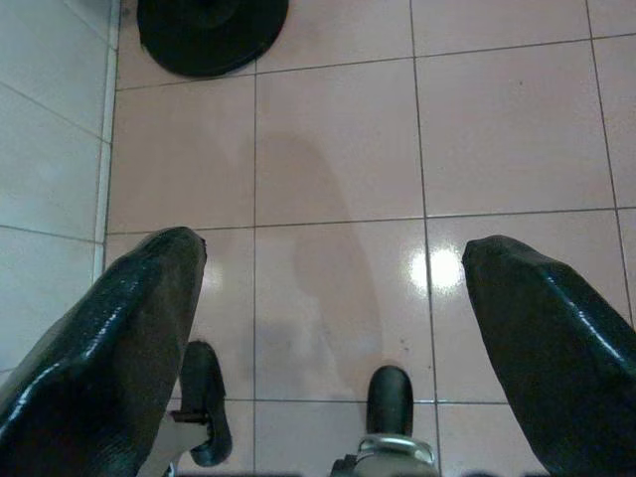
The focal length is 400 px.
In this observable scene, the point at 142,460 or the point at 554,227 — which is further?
the point at 554,227

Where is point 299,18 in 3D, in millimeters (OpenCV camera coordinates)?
(-30, -399, 746)

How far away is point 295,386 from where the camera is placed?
65.7 centimetres

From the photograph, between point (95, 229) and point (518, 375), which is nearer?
point (518, 375)

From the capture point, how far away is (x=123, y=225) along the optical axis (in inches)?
28.85

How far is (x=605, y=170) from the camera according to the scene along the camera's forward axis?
2.085 feet

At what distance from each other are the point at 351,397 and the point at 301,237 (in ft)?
0.89

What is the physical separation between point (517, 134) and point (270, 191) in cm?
42.3

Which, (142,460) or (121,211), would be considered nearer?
(142,460)

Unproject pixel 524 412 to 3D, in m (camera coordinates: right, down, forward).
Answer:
(0.040, 0.035, 0.077)

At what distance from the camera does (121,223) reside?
73.3 centimetres

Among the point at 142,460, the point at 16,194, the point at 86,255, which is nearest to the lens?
the point at 142,460

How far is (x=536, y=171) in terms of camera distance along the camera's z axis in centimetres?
64.9

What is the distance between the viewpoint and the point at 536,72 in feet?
2.20

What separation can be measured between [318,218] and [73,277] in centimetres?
43.9

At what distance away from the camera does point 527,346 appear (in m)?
0.07

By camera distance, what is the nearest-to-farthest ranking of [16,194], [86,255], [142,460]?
1. [142,460]
2. [16,194]
3. [86,255]

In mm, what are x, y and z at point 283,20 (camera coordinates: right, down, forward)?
(-59, -397, 750)

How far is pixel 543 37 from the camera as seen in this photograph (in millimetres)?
676

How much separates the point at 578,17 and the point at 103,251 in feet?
3.02

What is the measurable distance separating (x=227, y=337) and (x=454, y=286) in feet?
1.26

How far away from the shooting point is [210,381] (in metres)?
0.65

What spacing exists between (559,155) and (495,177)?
0.11 m
